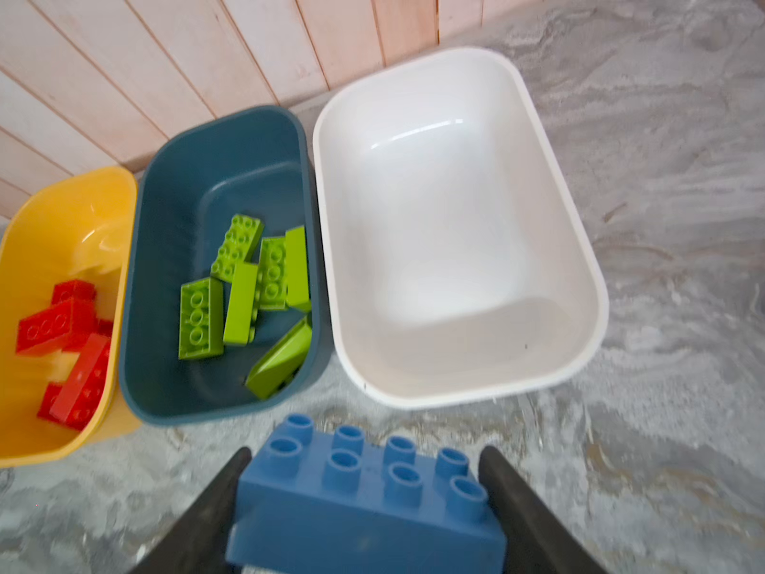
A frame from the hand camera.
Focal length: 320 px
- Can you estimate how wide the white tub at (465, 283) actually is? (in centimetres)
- 16.6 cm.
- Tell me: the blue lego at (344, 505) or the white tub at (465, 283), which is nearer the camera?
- The blue lego.
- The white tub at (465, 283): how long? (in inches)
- 9.9 in.
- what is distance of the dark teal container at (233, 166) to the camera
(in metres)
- 0.344 m.
